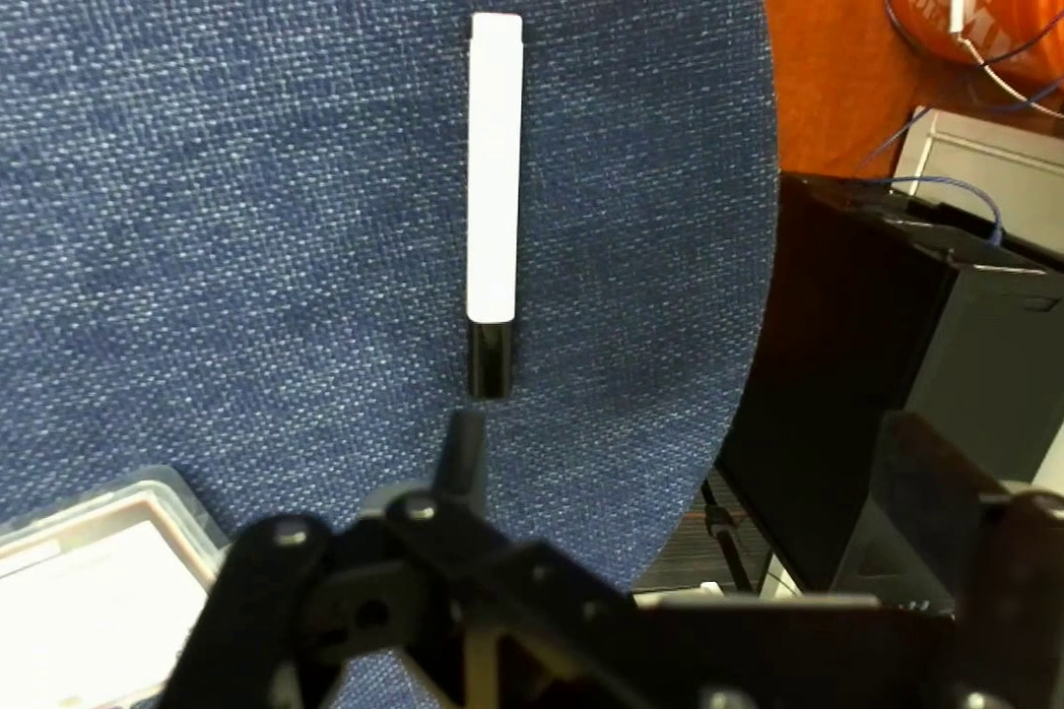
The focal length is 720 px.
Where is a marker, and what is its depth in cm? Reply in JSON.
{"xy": [496, 168], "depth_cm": 25.2}
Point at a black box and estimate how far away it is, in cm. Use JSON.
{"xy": [1001, 355], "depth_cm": 73.2}
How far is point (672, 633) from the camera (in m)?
0.079
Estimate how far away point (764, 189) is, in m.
0.292
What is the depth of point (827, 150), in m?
1.063
